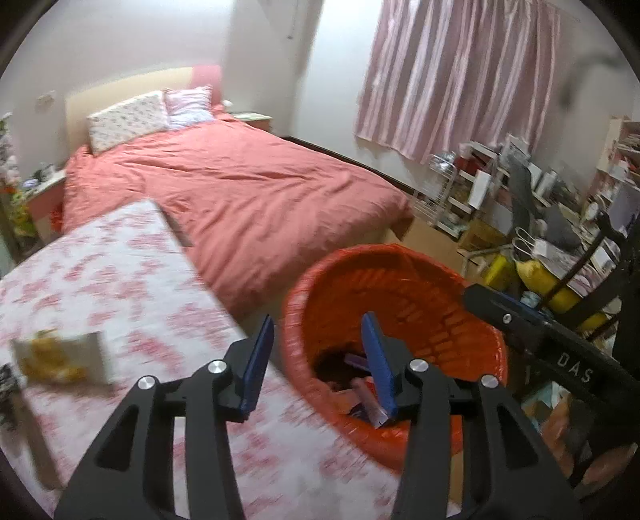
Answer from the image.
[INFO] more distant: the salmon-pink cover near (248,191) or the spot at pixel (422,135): the spot at pixel (422,135)
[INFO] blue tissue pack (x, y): not in frame
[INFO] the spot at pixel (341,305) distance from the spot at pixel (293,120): 3.07 meters
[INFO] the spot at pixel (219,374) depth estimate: 0.07 meters
